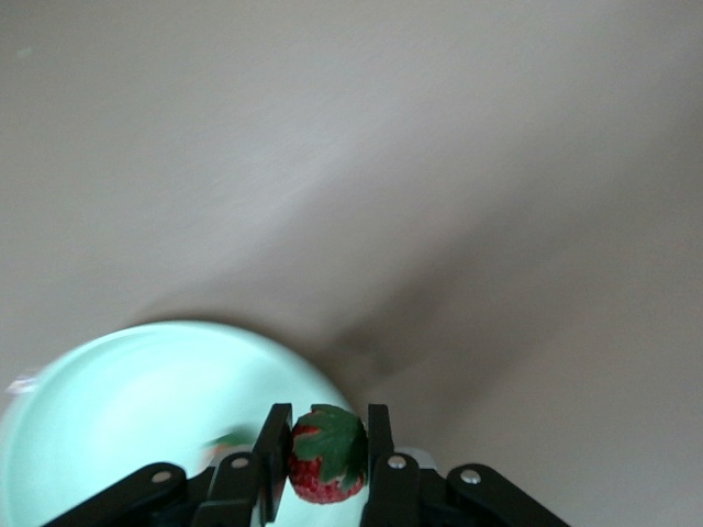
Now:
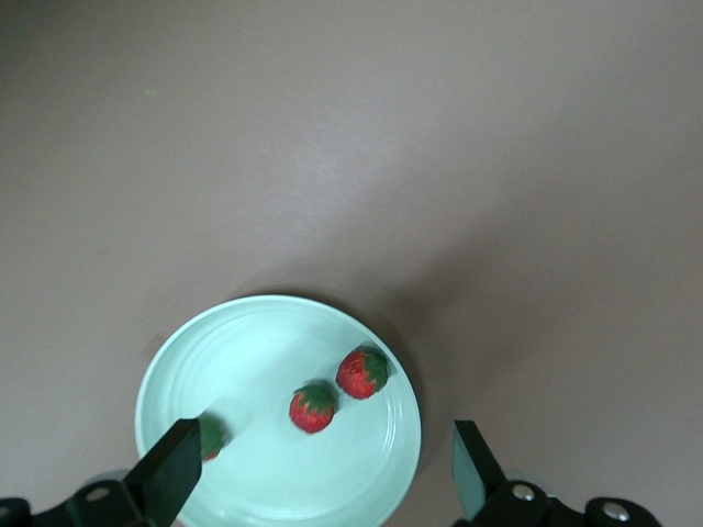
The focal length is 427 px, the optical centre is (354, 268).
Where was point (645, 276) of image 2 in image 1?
[637, 310]
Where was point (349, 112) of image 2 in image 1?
[289, 94]
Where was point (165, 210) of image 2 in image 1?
[47, 207]
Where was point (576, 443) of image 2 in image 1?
[550, 504]
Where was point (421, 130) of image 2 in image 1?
[377, 121]
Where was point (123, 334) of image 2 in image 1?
out of view
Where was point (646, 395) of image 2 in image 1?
[632, 450]
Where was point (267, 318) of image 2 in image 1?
[176, 350]
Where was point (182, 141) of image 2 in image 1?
[71, 118]
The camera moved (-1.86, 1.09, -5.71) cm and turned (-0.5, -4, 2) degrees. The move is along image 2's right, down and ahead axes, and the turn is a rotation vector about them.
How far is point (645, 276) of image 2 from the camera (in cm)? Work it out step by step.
In image 1: (637, 310)
Lens distortion: small
Without the rotation = (637, 310) rotated by (0.5, 4, -2) degrees = (683, 297)
Parallax in x = 683 − 645 = 38 px
Pixels from centre = 683 − 354 = 329 px
Depth = (focal length × move right − pixels from centre × move ahead) ÷ parallax = (427 × (-1.86) − 329 × (-5.71)) ÷ 38 = (-794.22 − (-1878.59)) ÷ 38 = 1084.37 ÷ 38 = 28.5 cm
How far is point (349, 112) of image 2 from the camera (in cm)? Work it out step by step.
In image 1: (289, 94)
Lens distortion: small
Without the rotation = (289, 94) rotated by (0.5, 4, -2) degrees = (313, 93)
Parallax in x = 313 − 349 = -36 px
Pixels from centre = 313 − 354 = -41 px
Depth = (focal length × move right − pixels from centre × move ahead) ÷ parallax = (427 × (-1.86) − (-41) × (-5.71)) ÷ (-36) = (-794.22 − 234.11) ÷ (-36) = -1028.33 ÷ (-36) = 28.6 cm
